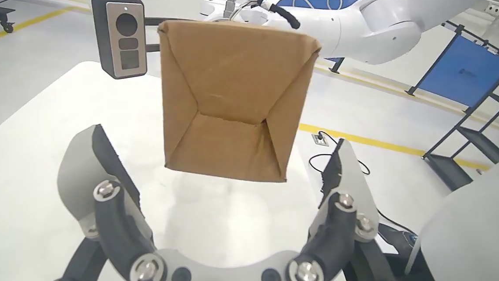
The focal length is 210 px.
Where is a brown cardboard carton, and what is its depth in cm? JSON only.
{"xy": [235, 83], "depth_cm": 10.6}
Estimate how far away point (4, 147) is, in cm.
30.8
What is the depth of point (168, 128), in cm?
11.9
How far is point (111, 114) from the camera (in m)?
0.434
